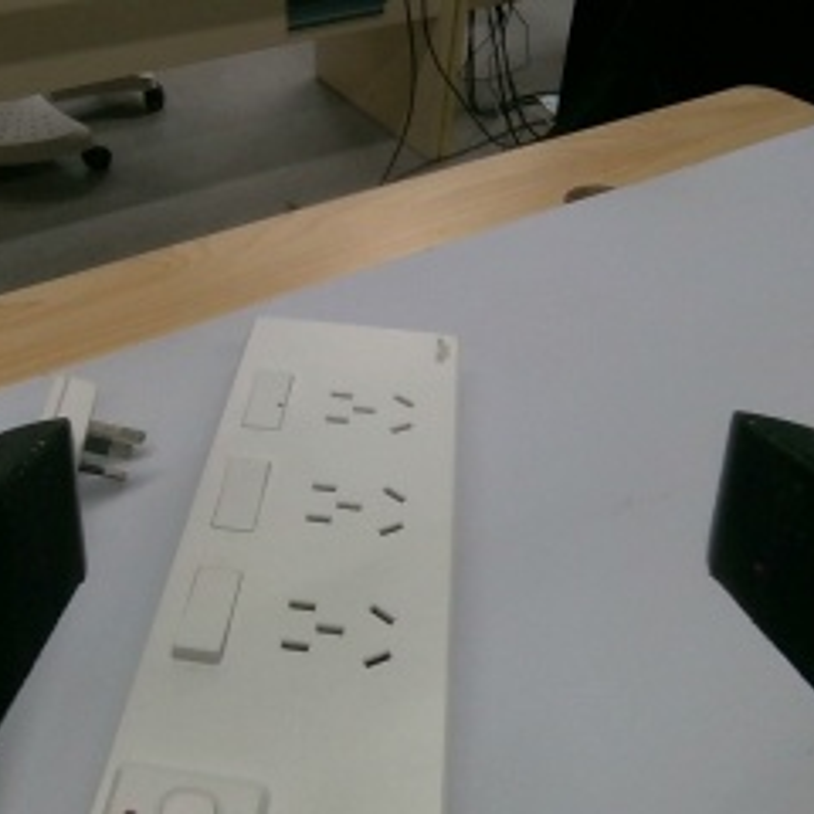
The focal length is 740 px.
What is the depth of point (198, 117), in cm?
186.4
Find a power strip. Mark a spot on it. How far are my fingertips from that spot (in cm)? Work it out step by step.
Where the fingertips would meet: pixel (379, 456), depth ≈ 11.4 cm
Power strip: pixel (283, 720), depth ≈ 19.2 cm
Forward = object depth - fingertip depth = 19.2 - 11.4 = 7.8 cm
Right of the fingertips ≈ -1.8 cm
Down from the fingertips ≈ 7.5 cm
Distance = sqrt(forward^2 + right^2 + down^2) = sqrt(7.8^2 + (-1.8)^2 + 7.5^2) = 11.0 cm
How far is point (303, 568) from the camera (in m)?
0.224
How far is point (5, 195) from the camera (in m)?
1.603
